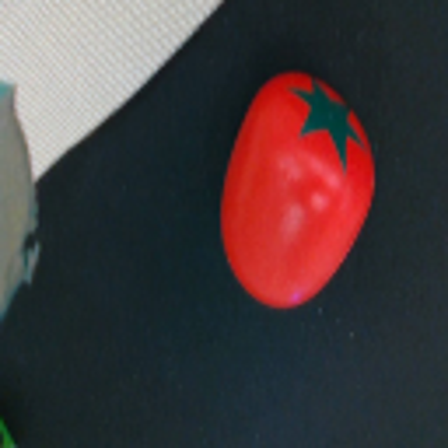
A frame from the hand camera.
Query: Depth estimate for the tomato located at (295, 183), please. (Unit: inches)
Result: 5.3 in
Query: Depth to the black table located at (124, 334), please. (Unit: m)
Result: 0.190 m
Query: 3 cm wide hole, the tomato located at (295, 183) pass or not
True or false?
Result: False
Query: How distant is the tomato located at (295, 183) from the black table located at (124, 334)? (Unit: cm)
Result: 9.8 cm
